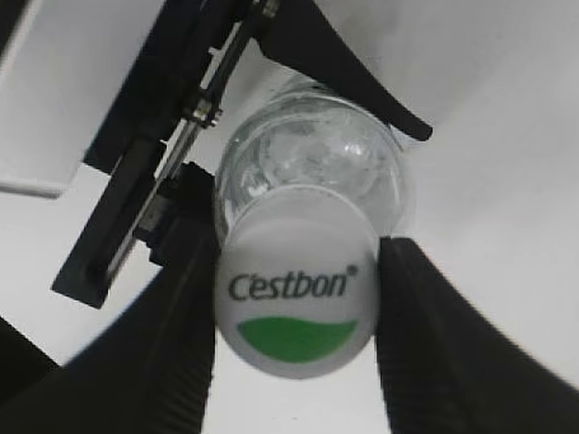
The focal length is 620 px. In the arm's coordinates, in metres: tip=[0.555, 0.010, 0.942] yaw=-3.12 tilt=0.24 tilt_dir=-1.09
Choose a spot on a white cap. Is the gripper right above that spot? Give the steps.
White cap: at (298, 302)
Spot straight below the gripper: (298, 286)
Offset right in the image ≈ 0.001 m
Offset up in the image ≈ 0.002 m
Image right, in the arm's axes = (cos(yaw), sin(yaw)) = (cos(-3.12), sin(-3.12)) = (-1.000, -0.022)
Image up, in the arm's axes = (-sin(yaw), cos(yaw)) = (0.022, -1.000)
Move = offset right × image right + offset up × image up = 0.001 × (-1.000, -0.022) + 0.002 × (0.022, -1.000) = (-0.001, -0.002) m
New position = tip + move = (0.555, 0.010) + (-0.001, -0.002) = (0.554, 0.008) m
Distance to move = √((-0.001)² + (-0.002)²) = 0.002 m
Lined up (within 0.02 m)? 0.002 < 0.02, so yes
